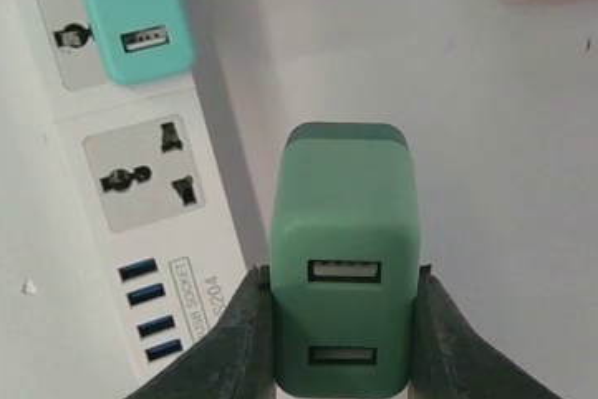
Q: Is the teal plug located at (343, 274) too wide for fingers limited to a 10 mm opening?
A: yes
Q: Looking through the camera, how would the teal plug located at (343, 274) have to move, left/right, up/down and forward/back, to end up at the white power strip located at (133, 136)?
A: left: 73 mm / up: 35 mm / forward: 118 mm
